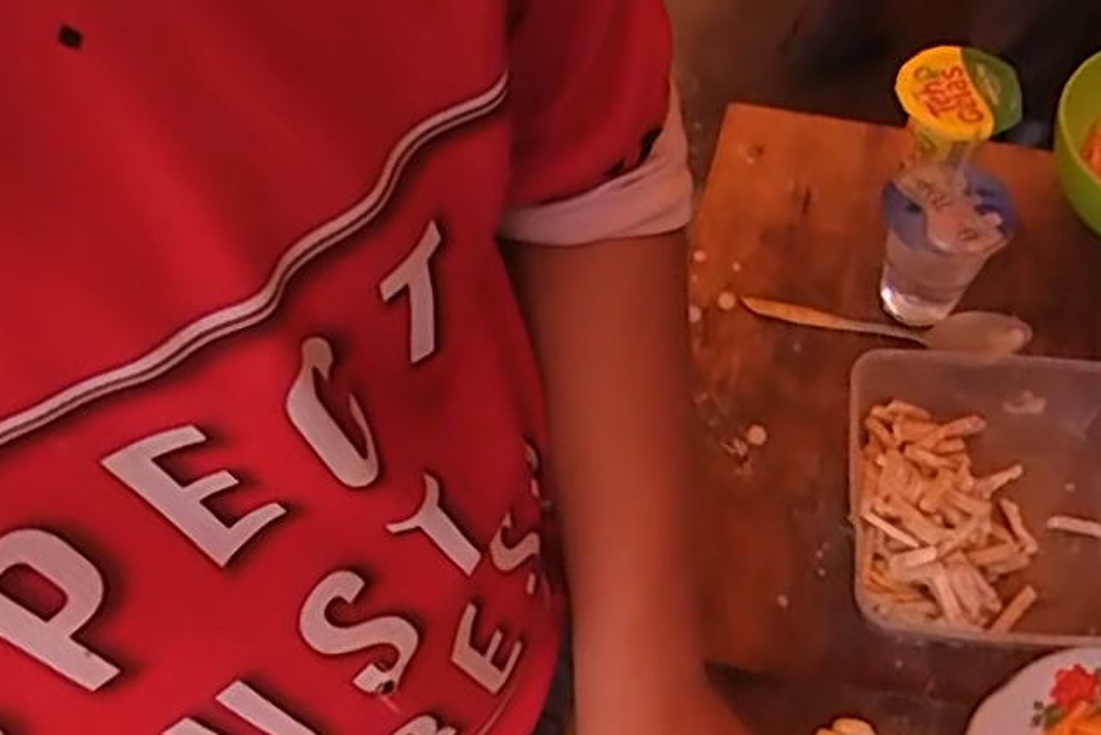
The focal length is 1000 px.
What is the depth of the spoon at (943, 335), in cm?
61.5
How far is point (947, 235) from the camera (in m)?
0.565
